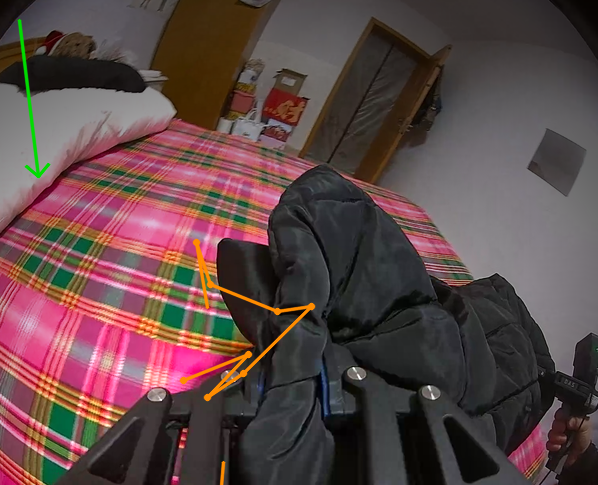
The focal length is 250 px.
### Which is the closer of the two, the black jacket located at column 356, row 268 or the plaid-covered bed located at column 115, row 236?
black jacket

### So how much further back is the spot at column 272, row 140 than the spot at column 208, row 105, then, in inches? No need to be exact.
22

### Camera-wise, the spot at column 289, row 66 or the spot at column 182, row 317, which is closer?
spot at column 182, row 317

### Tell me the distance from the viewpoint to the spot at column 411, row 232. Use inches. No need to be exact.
36

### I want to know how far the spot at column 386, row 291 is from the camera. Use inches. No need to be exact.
5

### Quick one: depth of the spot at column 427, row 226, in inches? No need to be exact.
40

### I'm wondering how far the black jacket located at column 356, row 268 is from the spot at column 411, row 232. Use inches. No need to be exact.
36

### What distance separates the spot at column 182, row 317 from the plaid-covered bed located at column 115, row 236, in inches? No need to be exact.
8

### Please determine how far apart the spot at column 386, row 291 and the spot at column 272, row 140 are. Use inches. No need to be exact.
99

